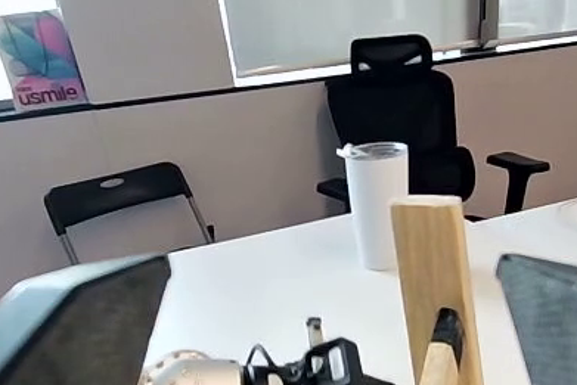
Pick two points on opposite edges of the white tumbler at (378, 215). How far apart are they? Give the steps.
Real size ≈ 17.5 cm
Edges: (372, 144), (384, 269)
Size in the image = √((384 - 372)² + (269 - 144)²) = 126 px
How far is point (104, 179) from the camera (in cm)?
136.5
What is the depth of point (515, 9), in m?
1.867
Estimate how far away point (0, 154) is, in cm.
130.9
